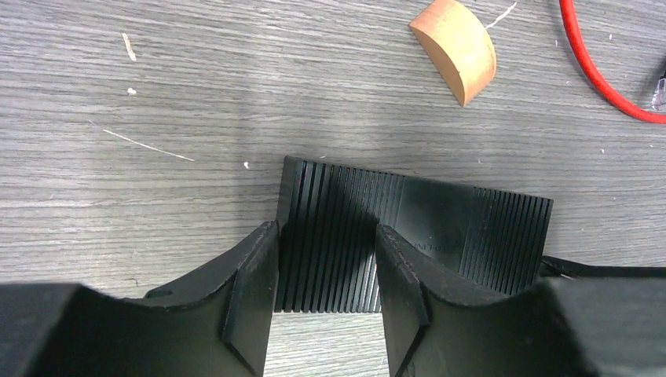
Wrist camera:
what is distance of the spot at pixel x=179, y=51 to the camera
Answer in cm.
about 14.4 centimeters

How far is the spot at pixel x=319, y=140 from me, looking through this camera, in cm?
about 16.5 centimeters

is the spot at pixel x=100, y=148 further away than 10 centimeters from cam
yes

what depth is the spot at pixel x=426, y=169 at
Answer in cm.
about 18.4 centimeters

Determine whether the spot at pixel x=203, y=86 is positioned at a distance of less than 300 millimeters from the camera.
yes

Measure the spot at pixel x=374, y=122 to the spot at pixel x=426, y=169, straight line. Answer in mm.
about 39 millimeters

